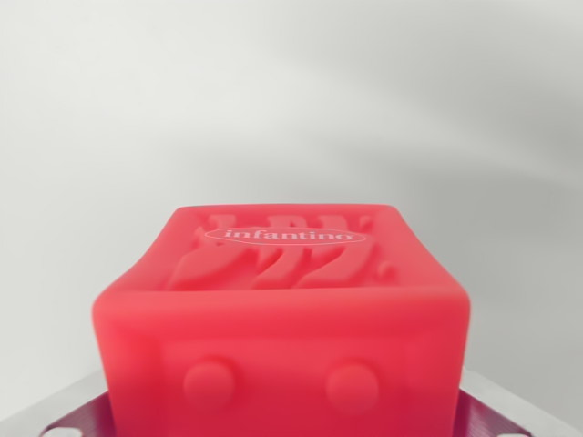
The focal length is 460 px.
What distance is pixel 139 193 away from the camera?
24.9 centimetres

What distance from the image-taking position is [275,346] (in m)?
0.07

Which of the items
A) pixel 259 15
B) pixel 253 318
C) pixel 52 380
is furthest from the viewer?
pixel 52 380

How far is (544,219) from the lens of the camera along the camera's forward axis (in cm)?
25.3

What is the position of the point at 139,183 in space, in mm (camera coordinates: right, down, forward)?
(-85, -20, 248)

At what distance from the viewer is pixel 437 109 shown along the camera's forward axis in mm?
237

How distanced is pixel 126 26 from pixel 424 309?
216mm

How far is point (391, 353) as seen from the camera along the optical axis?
0.240ft

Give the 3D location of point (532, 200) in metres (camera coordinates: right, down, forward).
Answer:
(0.126, -0.010, 0.250)

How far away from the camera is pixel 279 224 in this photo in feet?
0.33

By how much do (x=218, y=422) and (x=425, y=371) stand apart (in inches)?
1.37

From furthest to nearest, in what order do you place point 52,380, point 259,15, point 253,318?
point 52,380, point 259,15, point 253,318

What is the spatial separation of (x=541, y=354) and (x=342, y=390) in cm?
25.1

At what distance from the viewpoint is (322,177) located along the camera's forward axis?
24.7cm

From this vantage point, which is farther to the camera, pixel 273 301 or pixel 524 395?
pixel 524 395

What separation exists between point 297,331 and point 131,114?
0.660 feet

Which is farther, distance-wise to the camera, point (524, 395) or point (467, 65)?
point (524, 395)

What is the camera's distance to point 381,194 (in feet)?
0.82

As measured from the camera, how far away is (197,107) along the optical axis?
237 millimetres

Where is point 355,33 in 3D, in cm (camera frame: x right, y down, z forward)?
(2.8, -9.2, 22.7)

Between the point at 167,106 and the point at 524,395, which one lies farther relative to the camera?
the point at 524,395

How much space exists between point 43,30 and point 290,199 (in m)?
0.15

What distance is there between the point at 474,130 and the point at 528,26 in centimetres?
5.4
